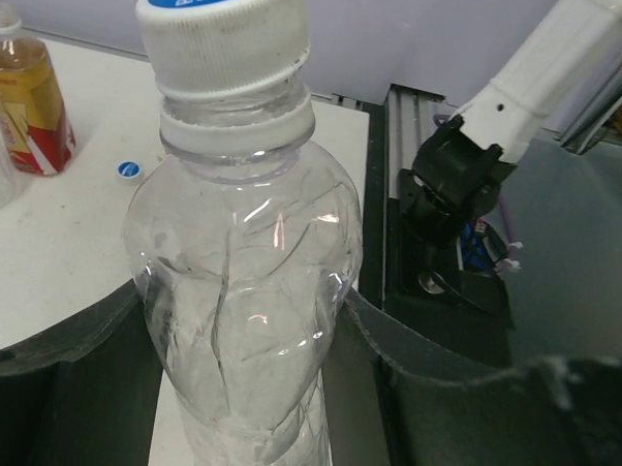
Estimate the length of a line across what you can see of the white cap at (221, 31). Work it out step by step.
Real size ≈ 2.7 cm
Opposite edges: (146, 49), (305, 12)
Size in pixels = √((305 - 146)² + (49 - 12)²) = 163 px
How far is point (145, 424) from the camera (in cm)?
11.6
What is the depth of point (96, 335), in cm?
8.7
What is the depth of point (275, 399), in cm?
10.5
